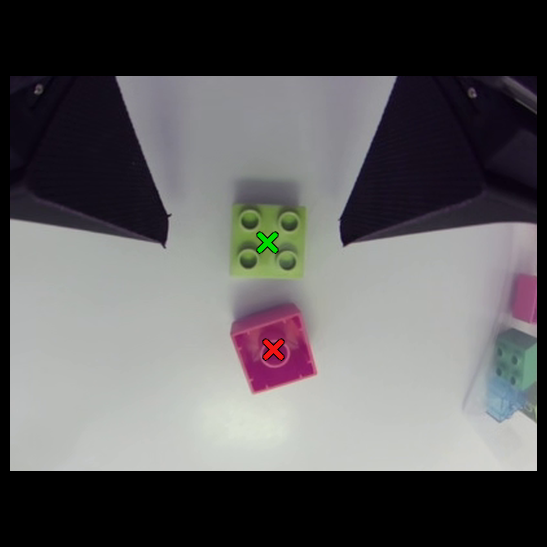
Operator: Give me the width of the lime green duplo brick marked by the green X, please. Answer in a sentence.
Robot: From the image, the width of the lime green duplo brick marked by the green X is estimated at 3.0 cm.
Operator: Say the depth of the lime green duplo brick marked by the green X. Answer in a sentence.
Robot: The picture puts the lime green duplo brick marked by the green X at a depth of 12.0 cm.
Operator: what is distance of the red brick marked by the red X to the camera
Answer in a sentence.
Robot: The depth of the red brick marked by the red X is 13.5 cm.
